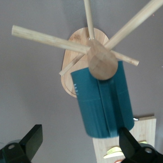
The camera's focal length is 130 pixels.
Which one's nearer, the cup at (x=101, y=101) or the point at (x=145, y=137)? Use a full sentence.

Comparing the cup at (x=101, y=101) with the point at (x=145, y=137), the nearer to the camera is the cup at (x=101, y=101).

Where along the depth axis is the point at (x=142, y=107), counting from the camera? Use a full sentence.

The camera is separated from the point at (x=142, y=107) by 45.4 centimetres.

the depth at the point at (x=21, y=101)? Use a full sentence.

The point at (x=21, y=101) has a depth from the camera of 45.6 centimetres.

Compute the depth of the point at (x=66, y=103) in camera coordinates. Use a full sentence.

The point at (x=66, y=103) has a depth from the camera of 45.6 centimetres.

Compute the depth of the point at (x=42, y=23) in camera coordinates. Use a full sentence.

The range from the camera to the point at (x=42, y=23) is 36.5 centimetres.

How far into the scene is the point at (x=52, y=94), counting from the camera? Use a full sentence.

Measured from the camera, the point at (x=52, y=94) is 44.5 centimetres away.

